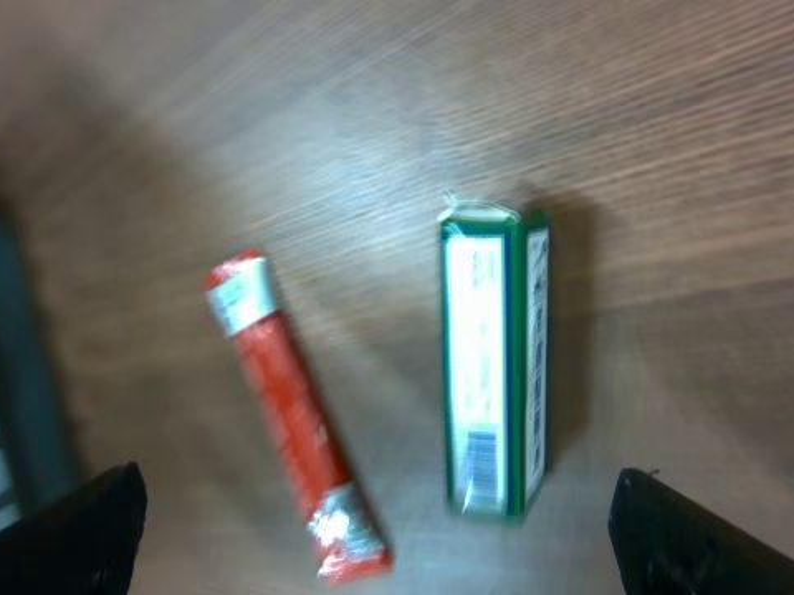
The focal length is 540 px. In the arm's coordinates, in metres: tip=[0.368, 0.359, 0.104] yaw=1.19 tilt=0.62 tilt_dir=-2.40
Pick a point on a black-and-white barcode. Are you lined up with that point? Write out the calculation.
Black-and-white barcode: at (478, 456)
Where the gripper would land if lowered vertically: (508, 384)
Gap right in the image ≈ -0.007 m
Gap up in the image ≈ -0.023 m
Image right, in the arm's axes = (cos(yaw), sin(yaw)) = (cos(1.19), sin(1.19)) = (0.372, 0.928)
Image up, in the arm's axes = (-sin(yaw), cos(yaw)) = (-0.928, 0.372)
Move = gap right × image right + gap up × image up = -0.007 × (0.372, 0.928) + (-0.023) × (-0.928, 0.372) = (0.019, -0.015) m
Goal = tip + move = (0.368, 0.359) + (0.019, -0.015) = (0.387, 0.344) m
Length of the move = √(0.019² + (-0.015)²) = 0.024 m
Lined up (within 0.02 m)? 0.024 ≥ 0.02, so no
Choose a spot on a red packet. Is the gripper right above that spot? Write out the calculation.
Red packet: at (354, 556)
Where the gripper would land if lowered vertically: (508, 384)
Gap right in the image ≈ -0.074 m
Gap up in the image ≈ -0.102 m
Image right, in the arm's axes = (cos(yaw), sin(yaw)) = (cos(1.19), sin(1.19)) = (0.372, 0.928)
Image up, in the arm's axes = (-sin(yaw), cos(yaw)) = (-0.928, 0.372)
Move = gap right × image right + gap up × image up = -0.074 × (0.372, 0.928) + (-0.102) × (-0.928, 0.372) = (0.067, -0.107) m
Goal = tip + move = (0.368, 0.359) + (0.067, -0.107) = (0.435, 0.252) m
Length of the move = √(0.067² + (-0.107)²) = 0.126 m
Lined up (within 0.02 m)? 0.126 ≥ 0.02, so no
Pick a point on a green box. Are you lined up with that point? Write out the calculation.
Green box: at (493, 238)
Where the gripper would land if lowered vertically: (508, 384)
Gap right in the image ≈ -0.006 m
Gap up in the image ≈ 0.041 m
Image right, in the arm's axes = (cos(yaw), sin(yaw)) = (cos(1.19), sin(1.19)) = (0.372, 0.928)
Image up, in the arm's axes = (-sin(yaw), cos(yaw)) = (-0.928, 0.372)
Move = gap right × image right + gap up × image up = -0.006 × (0.372, 0.928) + 0.041 × (-0.928, 0.372) = (-0.040, 0.010) m
Goal = tip + move = (0.368, 0.359) + (-0.040, 0.010) = (0.328, 0.369) m
Length of the move = √((-0.040)² + 0.010²) = 0.041 m
Lined up (within 0.02 m)? 0.041 ≥ 0.02, so no
